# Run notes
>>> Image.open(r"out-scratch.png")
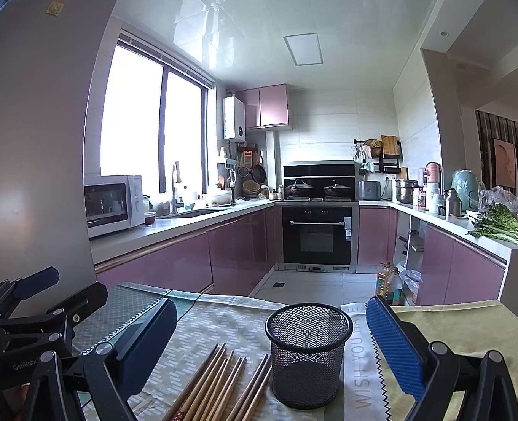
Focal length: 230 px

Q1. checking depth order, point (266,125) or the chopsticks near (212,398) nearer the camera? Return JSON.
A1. {"value": "chopsticks near (212,398)"}

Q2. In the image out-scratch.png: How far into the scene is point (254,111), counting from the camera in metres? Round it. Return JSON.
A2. {"value_m": 2.8}

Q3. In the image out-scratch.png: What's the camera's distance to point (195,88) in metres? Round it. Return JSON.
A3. {"value_m": 2.3}

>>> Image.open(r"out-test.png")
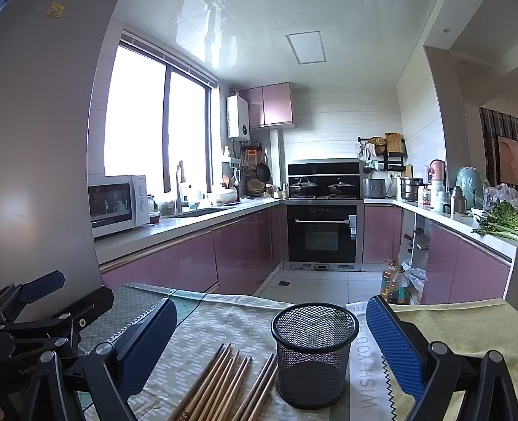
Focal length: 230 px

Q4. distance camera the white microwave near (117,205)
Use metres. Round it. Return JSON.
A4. {"value_m": 0.9}

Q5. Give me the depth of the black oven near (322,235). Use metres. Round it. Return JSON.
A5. {"value_m": 2.5}

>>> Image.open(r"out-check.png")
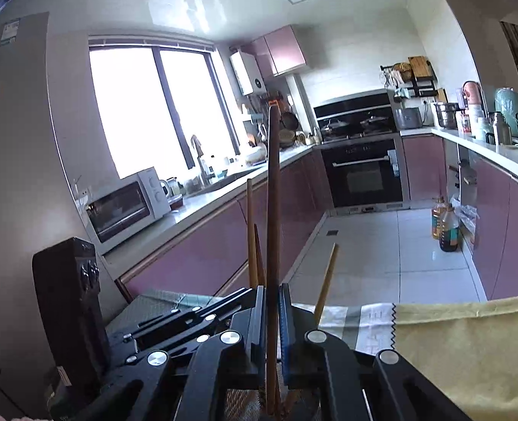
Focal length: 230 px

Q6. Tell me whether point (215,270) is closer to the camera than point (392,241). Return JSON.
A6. {"value": true}

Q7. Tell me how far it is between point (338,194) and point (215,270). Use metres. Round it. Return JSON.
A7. {"value_m": 1.8}

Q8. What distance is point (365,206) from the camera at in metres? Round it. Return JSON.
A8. {"value_m": 2.3}

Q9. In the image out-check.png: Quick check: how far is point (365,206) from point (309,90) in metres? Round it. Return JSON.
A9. {"value_m": 1.6}

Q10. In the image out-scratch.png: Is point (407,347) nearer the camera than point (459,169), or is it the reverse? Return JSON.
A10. {"value": "point (407,347)"}

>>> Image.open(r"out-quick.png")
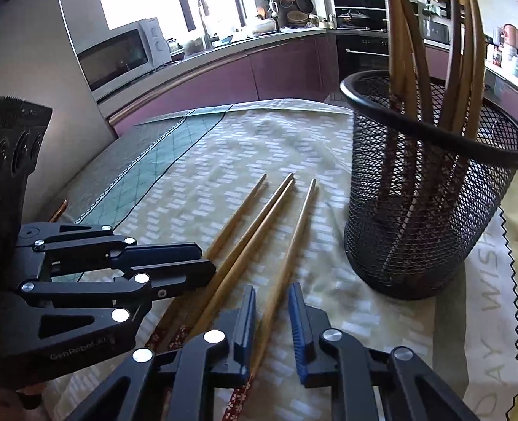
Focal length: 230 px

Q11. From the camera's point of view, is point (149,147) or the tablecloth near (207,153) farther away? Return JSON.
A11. {"value": "point (149,147)"}

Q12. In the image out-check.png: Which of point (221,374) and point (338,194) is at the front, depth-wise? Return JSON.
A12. {"value": "point (221,374)"}

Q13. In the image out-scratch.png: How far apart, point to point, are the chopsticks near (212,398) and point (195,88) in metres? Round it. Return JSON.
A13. {"value_m": 2.7}

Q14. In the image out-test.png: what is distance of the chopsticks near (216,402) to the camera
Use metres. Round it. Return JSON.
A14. {"value_m": 0.2}

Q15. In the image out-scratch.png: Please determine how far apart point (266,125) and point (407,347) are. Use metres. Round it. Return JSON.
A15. {"value_m": 3.0}

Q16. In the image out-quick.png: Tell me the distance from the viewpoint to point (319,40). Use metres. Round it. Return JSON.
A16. {"value_m": 1.7}

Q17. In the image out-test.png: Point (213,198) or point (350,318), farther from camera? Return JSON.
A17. {"value": "point (213,198)"}

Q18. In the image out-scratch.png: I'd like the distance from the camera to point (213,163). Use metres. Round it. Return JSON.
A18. {"value_m": 2.5}

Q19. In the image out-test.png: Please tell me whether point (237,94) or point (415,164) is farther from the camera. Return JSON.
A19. {"value": "point (237,94)"}

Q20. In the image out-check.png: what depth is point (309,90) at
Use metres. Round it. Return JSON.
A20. {"value_m": 2.6}

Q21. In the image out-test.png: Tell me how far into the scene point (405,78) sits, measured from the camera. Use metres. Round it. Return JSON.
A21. {"value_m": 2.0}

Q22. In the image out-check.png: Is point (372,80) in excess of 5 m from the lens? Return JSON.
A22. {"value": false}

